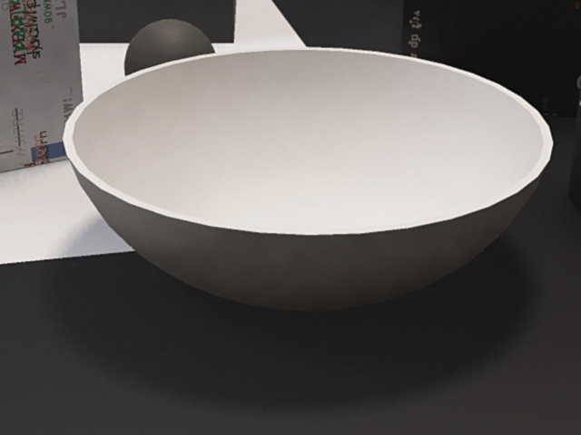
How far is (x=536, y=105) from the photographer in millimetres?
574

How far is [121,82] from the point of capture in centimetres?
46.2

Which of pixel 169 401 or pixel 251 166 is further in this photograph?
pixel 251 166

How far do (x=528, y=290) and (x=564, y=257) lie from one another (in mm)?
30

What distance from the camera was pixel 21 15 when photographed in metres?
0.490

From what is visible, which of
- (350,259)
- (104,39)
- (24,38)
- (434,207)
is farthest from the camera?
(104,39)

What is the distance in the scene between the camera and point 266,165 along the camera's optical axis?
49.1 centimetres

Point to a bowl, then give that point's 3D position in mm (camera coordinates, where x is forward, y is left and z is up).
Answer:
(307, 171), at (491, -7, 18)

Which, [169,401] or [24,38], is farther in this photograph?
[24,38]

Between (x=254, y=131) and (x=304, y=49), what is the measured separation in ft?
0.128

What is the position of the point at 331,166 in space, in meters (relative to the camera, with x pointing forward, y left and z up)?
(0.492, -0.016, 0.020)

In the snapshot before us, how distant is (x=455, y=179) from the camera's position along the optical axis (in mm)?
464

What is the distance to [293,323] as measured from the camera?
408 mm

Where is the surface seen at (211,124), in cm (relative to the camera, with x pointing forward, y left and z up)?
(48.9, 3.1, 3.7)

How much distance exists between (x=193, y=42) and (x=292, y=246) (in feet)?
0.722

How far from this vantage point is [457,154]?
0.470m

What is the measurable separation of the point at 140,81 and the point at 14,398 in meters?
0.148

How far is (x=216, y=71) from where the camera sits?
49.1 cm
